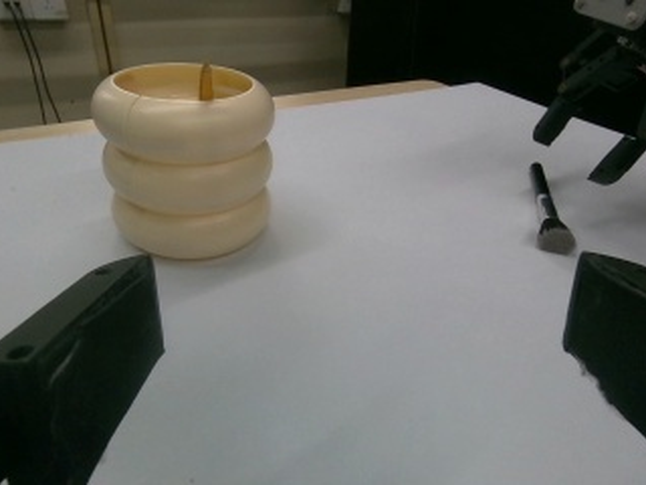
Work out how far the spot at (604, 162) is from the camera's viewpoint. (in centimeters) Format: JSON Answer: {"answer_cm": 33.5}
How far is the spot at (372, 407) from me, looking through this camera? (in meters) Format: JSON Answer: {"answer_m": 0.199}
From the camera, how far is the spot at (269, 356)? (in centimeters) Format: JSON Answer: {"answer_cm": 21.7}
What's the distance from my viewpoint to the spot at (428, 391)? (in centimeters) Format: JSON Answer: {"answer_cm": 21.0}
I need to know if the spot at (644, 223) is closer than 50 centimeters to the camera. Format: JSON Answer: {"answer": true}
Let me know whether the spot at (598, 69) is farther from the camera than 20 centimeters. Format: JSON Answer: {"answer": true}
